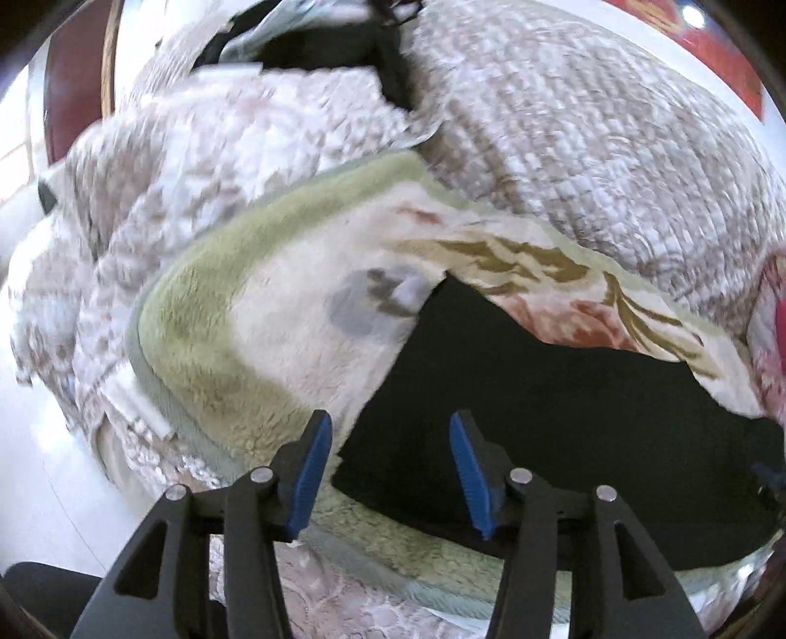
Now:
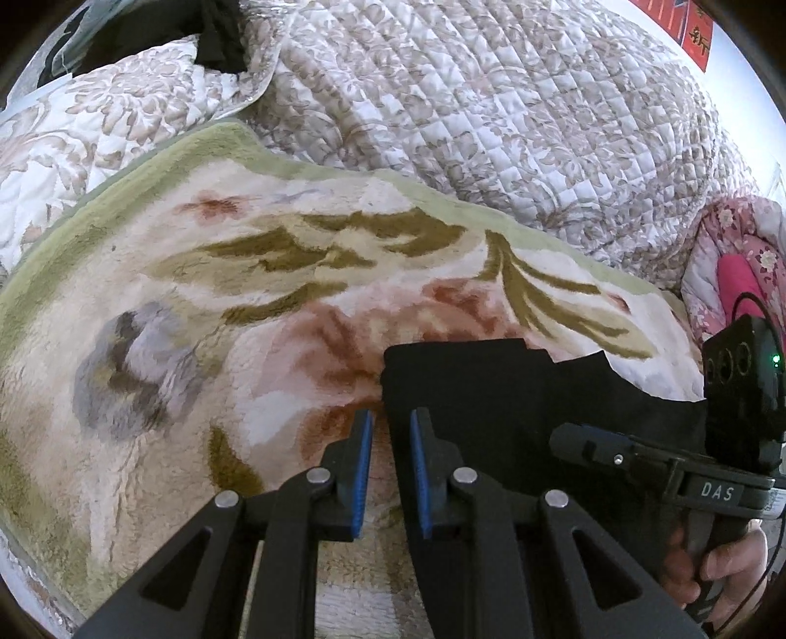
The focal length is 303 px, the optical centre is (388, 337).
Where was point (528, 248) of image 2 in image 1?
[632, 289]
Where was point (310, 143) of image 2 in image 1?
[468, 183]
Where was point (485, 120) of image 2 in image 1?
[601, 182]
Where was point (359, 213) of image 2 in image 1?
[526, 244]
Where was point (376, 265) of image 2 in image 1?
[540, 281]
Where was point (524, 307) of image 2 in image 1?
[632, 329]
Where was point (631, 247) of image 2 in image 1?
[707, 296]
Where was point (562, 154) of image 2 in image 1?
[656, 213]
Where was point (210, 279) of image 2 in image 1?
[445, 263]
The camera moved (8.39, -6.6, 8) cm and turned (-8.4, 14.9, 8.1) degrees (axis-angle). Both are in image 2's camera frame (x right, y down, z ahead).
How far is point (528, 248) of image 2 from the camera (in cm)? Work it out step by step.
In image 1: (632, 289)
Lens distortion: too large to triangulate
Depth by eye: about 32.7 cm
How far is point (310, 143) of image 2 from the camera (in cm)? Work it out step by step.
In image 1: (468, 183)
Lens distortion: too large to triangulate
Depth by eye: about 34.2 cm
